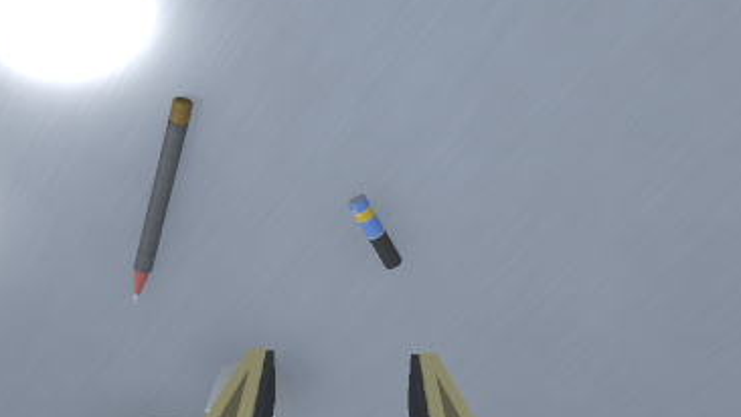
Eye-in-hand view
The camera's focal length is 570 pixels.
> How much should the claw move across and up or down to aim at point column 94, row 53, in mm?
Left by 132 mm, up by 35 mm
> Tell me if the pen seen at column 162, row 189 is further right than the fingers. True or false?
False
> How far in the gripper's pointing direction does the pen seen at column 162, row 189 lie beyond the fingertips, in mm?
About 176 mm
